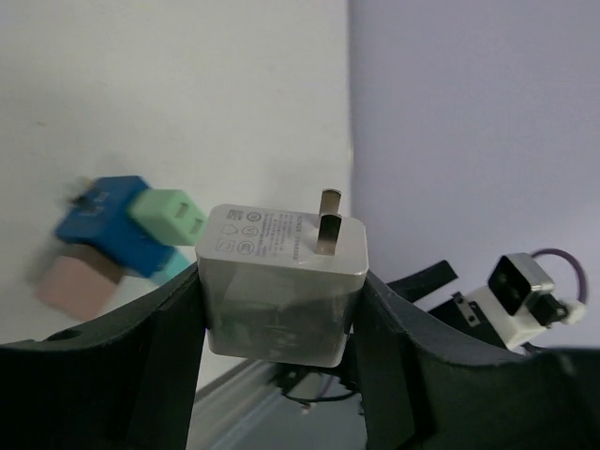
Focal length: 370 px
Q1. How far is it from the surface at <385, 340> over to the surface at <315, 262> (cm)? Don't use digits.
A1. Three centimetres

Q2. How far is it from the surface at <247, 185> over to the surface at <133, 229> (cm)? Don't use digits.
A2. Twenty-three centimetres

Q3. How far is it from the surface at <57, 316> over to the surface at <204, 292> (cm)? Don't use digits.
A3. Twenty-three centimetres

